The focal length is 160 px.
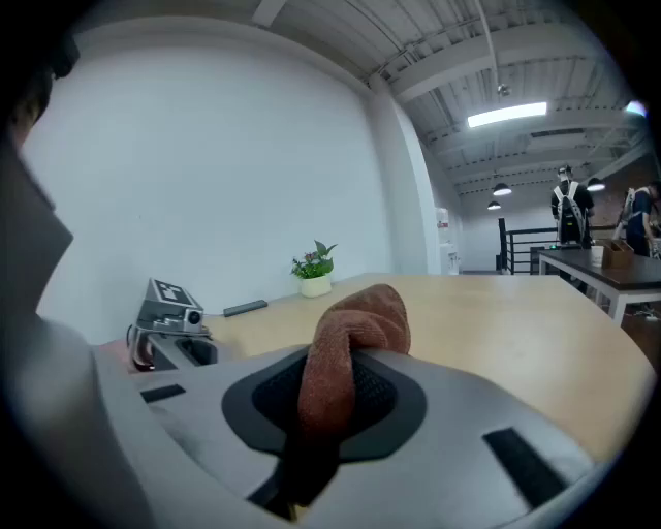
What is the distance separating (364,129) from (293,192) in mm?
1070

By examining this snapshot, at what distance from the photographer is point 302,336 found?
0.326 meters

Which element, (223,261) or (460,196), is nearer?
(223,261)

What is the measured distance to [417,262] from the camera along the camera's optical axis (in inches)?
48.82

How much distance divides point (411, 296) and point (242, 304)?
637 millimetres

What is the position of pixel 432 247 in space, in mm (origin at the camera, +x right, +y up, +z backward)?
(961, 149, -1287)

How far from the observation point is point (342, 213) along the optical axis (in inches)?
36.68

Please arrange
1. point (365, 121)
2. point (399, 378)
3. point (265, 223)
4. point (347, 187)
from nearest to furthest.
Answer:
point (399, 378), point (265, 223), point (347, 187), point (365, 121)

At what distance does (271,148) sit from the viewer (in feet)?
2.114

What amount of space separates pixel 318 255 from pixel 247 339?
404 mm

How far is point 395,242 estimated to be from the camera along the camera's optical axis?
1330 mm

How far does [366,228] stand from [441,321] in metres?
0.861

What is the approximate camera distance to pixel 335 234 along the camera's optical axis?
2.914ft

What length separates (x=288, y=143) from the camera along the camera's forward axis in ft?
2.301

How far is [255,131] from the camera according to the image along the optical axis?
586mm

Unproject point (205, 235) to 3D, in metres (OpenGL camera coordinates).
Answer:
(-0.467, 0.107, -0.491)

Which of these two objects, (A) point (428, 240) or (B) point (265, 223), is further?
(A) point (428, 240)

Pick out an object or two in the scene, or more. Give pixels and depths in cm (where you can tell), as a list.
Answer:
- cloth (357, 321)
- plant (313, 260): 60.5 cm
- white pot (315, 286): 61.6 cm
- phone (245, 307): 53.2 cm
